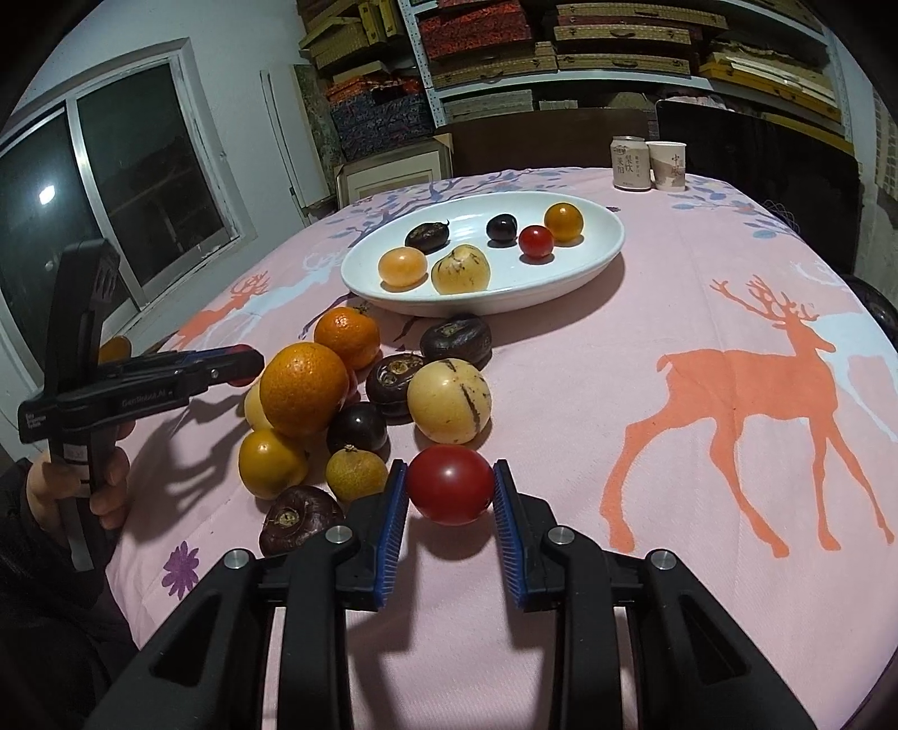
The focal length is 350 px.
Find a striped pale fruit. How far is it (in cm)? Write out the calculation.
Pixel: (450, 401)
Edges: (429, 364), (471, 439)
Span in pixels = sqrt((471 - 429)**2 + (439 - 364)**2) = 86 px
Actual span ~ 3.9 cm
Depth = focal length * actual span / span in pixels = 350 * 3.9 / 86 = 15.9 cm
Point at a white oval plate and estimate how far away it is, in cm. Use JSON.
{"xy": [360, 269], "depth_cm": 30.1}
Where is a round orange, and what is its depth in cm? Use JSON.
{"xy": [303, 383], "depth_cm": 13.9}
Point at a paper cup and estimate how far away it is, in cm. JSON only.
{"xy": [665, 155], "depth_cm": 37.6}
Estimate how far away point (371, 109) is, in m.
1.30
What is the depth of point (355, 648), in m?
0.10
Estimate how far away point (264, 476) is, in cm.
14.1
